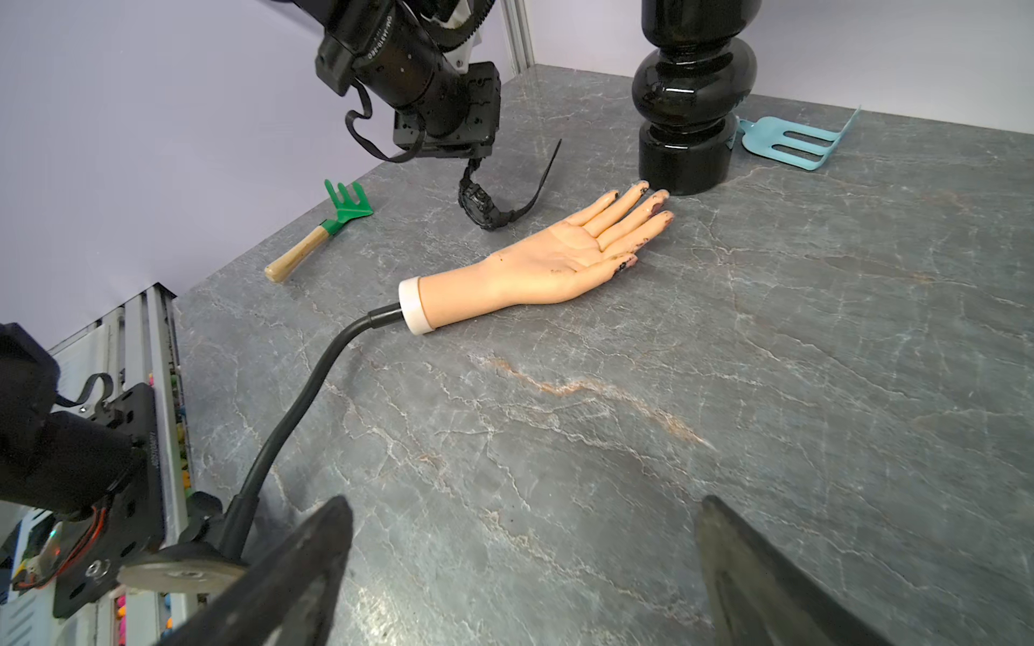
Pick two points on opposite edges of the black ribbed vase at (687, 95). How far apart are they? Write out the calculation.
Physical size: about 9.4 cm
Opposite edges: (632, 93), (744, 99)
Size in pixels = sqrt((744 - 632)^2 + (99 - 93)^2) = 112 px
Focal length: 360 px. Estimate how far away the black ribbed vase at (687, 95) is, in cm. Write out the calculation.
Distance = focal length * physical size / size in pixels = 360 * 9.4 / 112 = 30.2 cm
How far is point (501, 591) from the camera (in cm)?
20.7
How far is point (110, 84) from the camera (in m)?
0.406
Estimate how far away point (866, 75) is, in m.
0.374
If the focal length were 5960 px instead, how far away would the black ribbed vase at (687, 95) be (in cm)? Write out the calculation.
Distance = focal length * physical size / size in pixels = 5960 * 9.4 / 112 = 500.2 cm
